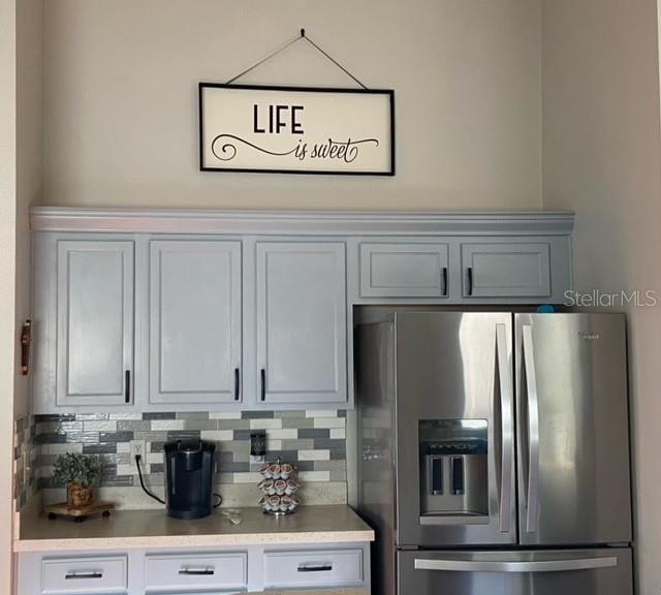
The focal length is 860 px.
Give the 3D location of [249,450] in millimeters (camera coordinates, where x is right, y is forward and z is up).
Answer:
(-367, 3877, -694)

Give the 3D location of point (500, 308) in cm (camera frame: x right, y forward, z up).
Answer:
(77, 387, -5)

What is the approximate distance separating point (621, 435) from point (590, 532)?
36 cm

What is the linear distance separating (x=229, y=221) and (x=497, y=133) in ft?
4.58

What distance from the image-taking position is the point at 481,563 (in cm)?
296

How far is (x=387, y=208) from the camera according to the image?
157 inches

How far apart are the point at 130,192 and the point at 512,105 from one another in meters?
1.84

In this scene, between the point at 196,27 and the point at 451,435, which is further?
the point at 196,27

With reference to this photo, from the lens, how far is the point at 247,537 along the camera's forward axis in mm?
3258

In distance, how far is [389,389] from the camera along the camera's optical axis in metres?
3.13

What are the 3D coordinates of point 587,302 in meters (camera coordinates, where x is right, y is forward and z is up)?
(1.07, 3.56, -0.02)

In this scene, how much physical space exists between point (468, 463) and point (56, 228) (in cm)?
188

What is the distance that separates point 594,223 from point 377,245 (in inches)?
35.1

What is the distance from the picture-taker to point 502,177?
407 centimetres

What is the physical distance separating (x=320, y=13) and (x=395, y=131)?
0.65 meters

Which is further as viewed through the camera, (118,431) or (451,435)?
(118,431)

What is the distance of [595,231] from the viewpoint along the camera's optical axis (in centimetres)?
347

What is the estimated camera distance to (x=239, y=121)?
3.90 metres

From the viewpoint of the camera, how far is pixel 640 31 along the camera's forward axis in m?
3.05

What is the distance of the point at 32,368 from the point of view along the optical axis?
136 inches

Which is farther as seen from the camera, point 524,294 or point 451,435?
point 524,294
